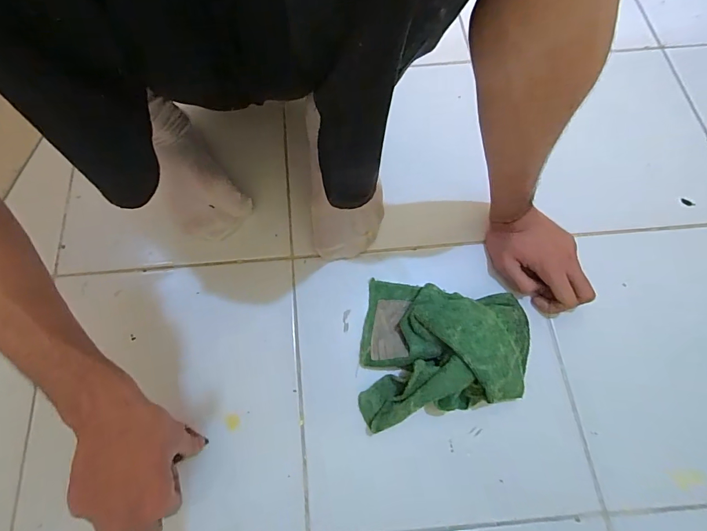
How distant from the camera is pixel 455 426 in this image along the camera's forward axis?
45.5 cm

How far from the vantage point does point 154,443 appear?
0.33 meters

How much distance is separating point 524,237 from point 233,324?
0.36m

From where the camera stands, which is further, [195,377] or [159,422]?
[195,377]

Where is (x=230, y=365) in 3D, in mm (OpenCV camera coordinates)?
(-143, 114, 455)

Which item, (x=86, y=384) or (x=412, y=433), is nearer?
(x=86, y=384)

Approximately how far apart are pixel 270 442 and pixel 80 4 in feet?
1.48

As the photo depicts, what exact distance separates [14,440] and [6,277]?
257 mm

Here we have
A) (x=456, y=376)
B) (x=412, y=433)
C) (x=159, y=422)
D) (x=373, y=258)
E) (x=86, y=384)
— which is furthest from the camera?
(x=373, y=258)

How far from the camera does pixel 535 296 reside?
1.648 feet

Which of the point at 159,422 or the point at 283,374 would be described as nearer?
the point at 159,422

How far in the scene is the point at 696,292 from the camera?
61.1cm

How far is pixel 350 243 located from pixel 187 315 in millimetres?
216

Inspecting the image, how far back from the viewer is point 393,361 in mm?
450

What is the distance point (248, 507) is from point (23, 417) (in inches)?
10.59

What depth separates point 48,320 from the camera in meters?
0.29

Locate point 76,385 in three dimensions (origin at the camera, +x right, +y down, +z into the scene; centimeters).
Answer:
(-21.1, 9.0, 29.1)

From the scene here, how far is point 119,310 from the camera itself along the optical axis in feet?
1.52

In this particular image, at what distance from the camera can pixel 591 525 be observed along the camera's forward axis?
0.43 m

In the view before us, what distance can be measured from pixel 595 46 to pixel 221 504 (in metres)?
0.50

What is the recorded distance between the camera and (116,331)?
45.4 cm

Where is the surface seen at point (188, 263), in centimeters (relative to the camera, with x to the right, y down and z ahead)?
(-20.9, -0.3, 48.6)

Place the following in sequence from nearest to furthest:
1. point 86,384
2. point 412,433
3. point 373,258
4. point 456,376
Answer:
point 86,384
point 456,376
point 412,433
point 373,258
